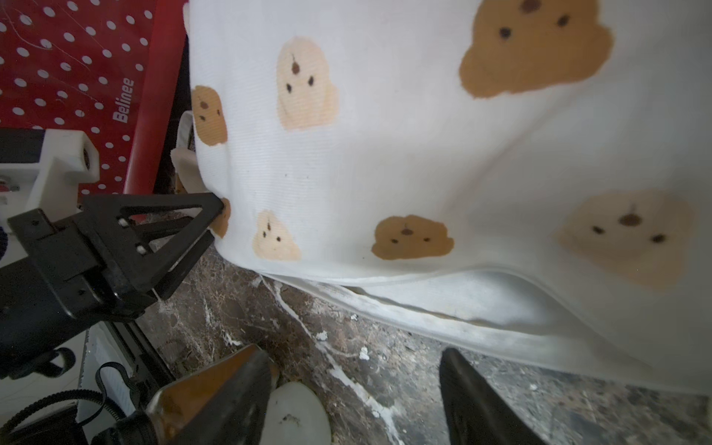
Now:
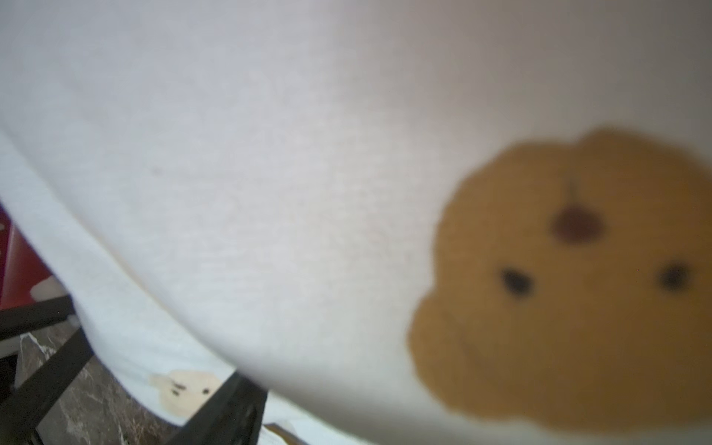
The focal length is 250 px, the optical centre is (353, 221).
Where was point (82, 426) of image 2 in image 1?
[172, 305]
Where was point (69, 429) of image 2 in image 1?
[161, 310]
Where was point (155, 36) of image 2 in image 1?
out of view
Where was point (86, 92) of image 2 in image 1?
out of view
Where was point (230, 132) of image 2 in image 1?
out of view
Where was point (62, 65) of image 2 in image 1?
out of view
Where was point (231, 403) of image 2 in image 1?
on the gripper
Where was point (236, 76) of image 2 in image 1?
out of view
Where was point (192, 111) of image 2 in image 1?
out of view
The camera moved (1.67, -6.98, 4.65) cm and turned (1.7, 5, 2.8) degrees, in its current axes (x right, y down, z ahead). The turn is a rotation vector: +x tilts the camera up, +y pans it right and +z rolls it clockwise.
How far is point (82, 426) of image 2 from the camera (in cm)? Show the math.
In image 1: (172, 305)
Lens distortion: small, but non-square pixels can throw off triangulation
Depth ~ 25.2 cm
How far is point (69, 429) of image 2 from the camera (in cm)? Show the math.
In image 1: (161, 310)
Lens distortion: small, but non-square pixels can throw off triangulation
Depth ~ 26.4 cm
